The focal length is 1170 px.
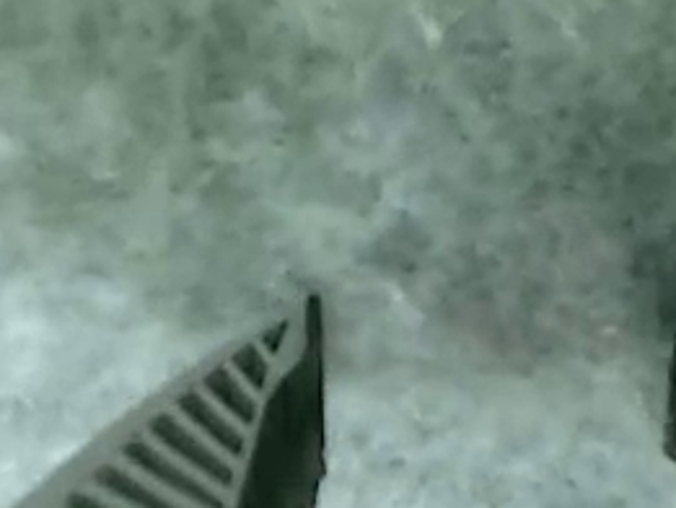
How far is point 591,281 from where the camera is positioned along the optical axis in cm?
10.2

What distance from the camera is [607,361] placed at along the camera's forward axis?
0.107 metres

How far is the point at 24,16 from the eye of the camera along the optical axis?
0.085 metres

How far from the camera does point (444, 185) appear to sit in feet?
0.314

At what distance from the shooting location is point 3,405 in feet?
0.353

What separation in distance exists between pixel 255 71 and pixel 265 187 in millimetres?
11

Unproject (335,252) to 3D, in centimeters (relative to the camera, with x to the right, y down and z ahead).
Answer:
(0.0, 0.0, 9.9)

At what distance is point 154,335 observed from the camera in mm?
104

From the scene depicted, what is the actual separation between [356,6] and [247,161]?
1.6 cm

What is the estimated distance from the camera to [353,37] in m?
0.088

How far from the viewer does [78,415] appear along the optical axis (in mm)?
108

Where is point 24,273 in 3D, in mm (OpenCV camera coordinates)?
(-25, 1, 100)

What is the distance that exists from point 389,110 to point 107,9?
0.022m

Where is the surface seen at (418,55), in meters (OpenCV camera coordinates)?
(0.006, -0.015, 0.089)

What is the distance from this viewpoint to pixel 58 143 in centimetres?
9.2

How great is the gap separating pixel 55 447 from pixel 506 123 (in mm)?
50
